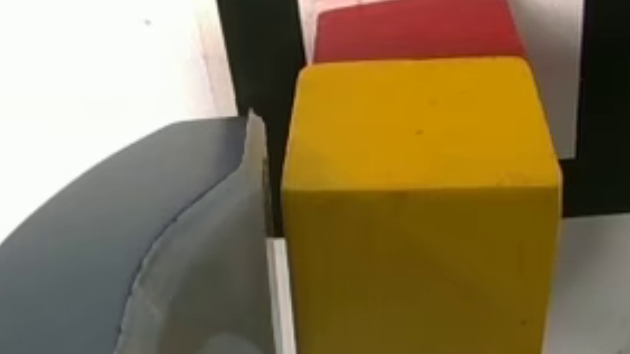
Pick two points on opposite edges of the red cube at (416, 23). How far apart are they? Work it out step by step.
Actual span ≈ 4.1 cm
Opposite edges: (316, 27), (515, 20)
Apparent span = √((515 − 316)² + (27 − 20)²) = 199 px
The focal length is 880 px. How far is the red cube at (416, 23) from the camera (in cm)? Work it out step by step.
Distance from the camera = focal length × actual span ÷ apparent span = 880 × 4.1 ÷ 199 = 18.1 cm
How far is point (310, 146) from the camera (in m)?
0.13
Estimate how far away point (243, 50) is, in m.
0.20
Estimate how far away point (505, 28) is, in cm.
17.0
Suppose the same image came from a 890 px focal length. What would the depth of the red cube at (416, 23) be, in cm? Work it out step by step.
Distance from the camera = focal length × actual span ÷ apparent span = 890 × 4.1 ÷ 199 = 18.3 cm
